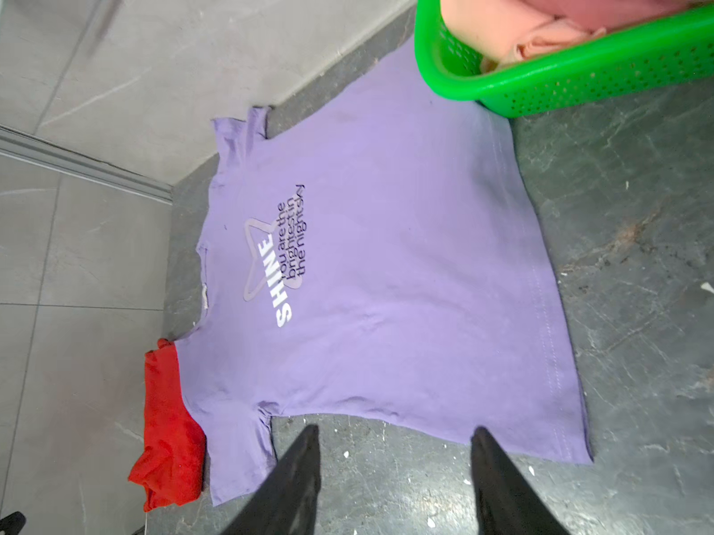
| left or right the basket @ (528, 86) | right |
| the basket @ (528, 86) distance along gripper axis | 168 mm |
